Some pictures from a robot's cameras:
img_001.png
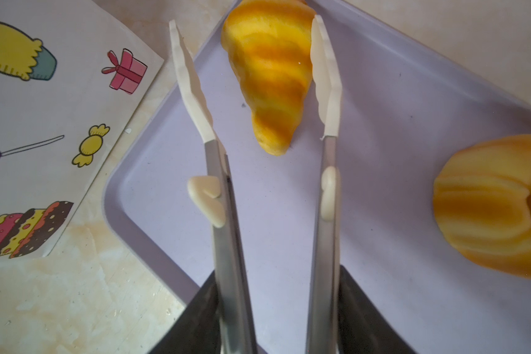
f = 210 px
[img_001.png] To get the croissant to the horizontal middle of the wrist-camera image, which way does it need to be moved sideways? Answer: left
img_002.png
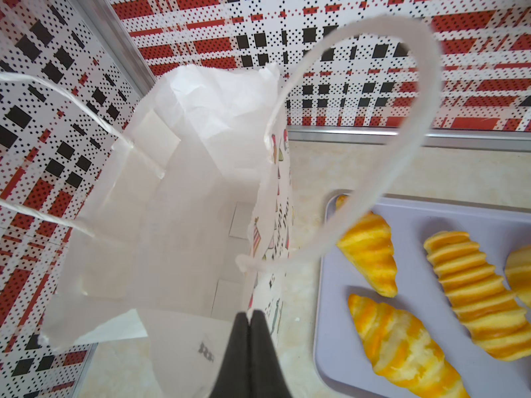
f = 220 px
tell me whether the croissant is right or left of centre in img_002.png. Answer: right
